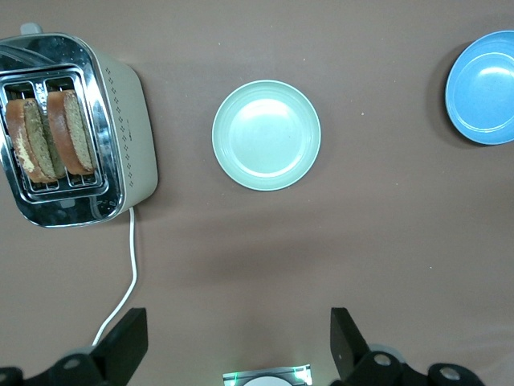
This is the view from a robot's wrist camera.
Q1. The slice doesn't move. Which direction in the frame, up or down, does the toaster have to travel to reach it?
A1. Down

Q2. Which way, right or left, must a person slide the slice in this image to put it in line with the gripper?
A2. Right

Q3. Will the fingertips stop short of the slice if the gripper is pushed forward 50 cm? True or false?
A3. False

Q4. right or left: to end up in the horizontal centre of the frame, which way does the toaster move?
A4. Right

Q5. fingertips past the toaster after moving the gripper 53 cm forward? True or false?
A5. True

